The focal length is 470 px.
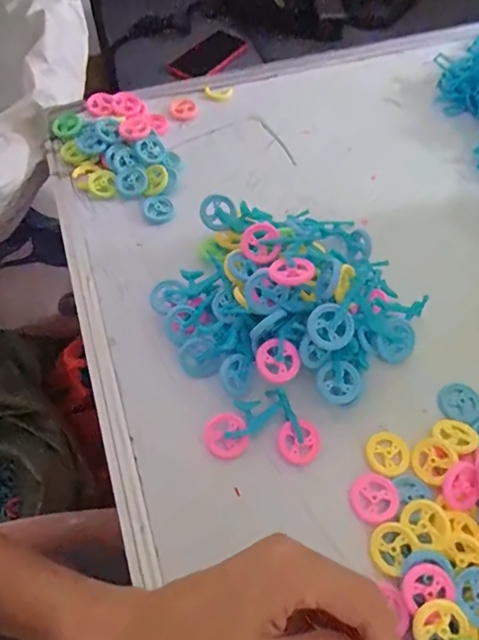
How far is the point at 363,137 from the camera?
48.7cm

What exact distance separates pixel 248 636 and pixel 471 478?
18.1cm

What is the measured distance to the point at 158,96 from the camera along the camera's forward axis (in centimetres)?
51.6

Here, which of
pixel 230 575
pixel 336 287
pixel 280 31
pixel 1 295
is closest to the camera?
pixel 230 575

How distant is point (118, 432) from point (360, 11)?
113.5 cm

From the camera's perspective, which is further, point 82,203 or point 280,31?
point 280,31

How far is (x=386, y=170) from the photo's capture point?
18.32 inches

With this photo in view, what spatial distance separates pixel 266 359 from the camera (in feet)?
1.048

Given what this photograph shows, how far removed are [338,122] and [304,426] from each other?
33.6cm

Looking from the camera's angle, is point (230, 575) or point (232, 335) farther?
point (232, 335)

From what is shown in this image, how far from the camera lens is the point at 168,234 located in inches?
16.51

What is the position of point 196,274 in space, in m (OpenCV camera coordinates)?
(-0.034, -0.036, 0.374)

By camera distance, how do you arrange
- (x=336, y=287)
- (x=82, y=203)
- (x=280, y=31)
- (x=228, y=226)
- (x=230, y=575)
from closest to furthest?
(x=230, y=575) < (x=336, y=287) < (x=228, y=226) < (x=82, y=203) < (x=280, y=31)

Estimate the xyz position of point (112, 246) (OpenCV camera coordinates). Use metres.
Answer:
(-0.113, -0.065, 0.415)

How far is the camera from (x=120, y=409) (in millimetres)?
336

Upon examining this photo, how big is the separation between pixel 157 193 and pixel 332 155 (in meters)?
0.182

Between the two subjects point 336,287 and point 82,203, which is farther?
point 82,203

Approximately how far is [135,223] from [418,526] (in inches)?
12.87

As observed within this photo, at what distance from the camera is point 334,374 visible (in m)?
0.326

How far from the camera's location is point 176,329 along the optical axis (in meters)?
0.348

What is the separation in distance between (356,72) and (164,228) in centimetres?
31.0

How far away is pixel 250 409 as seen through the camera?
330 mm

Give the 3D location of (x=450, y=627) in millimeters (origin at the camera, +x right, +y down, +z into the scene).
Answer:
(117, 170, 261)
